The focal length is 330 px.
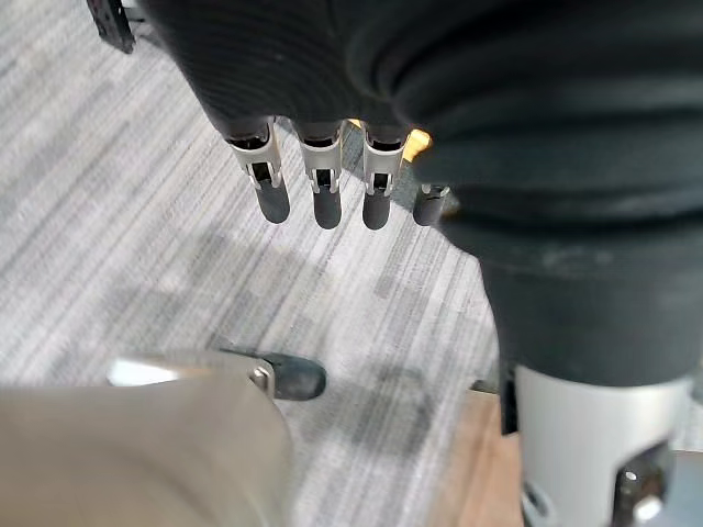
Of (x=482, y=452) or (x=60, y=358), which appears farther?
(x=482, y=452)

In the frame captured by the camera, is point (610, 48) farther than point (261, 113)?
No

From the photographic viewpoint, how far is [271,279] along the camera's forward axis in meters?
0.540

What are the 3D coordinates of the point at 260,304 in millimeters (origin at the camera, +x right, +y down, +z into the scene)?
(-161, 47, 527)

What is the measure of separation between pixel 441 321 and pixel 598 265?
0.588 meters

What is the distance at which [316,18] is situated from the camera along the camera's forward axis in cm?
5.9

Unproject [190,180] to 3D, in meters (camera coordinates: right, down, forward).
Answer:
(-0.277, -0.154, 0.534)

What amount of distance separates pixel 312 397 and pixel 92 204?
440 mm

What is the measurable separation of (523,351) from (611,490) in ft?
0.099

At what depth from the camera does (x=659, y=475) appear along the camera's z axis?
61mm

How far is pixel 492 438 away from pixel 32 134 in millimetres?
846

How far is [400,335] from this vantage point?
1.931ft

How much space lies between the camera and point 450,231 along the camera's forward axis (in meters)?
0.068

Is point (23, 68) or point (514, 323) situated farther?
point (23, 68)

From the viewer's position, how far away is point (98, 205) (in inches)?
19.31

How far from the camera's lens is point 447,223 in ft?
0.226

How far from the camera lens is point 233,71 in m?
0.075

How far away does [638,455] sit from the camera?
0.060 metres

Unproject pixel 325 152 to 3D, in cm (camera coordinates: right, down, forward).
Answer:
(-1.5, -5.2, 14.0)

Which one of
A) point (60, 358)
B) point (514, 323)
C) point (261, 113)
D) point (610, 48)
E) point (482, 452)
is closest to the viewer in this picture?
point (610, 48)

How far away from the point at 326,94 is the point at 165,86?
634 mm

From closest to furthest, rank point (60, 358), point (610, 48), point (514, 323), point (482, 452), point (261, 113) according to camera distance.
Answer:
point (610, 48)
point (514, 323)
point (261, 113)
point (60, 358)
point (482, 452)
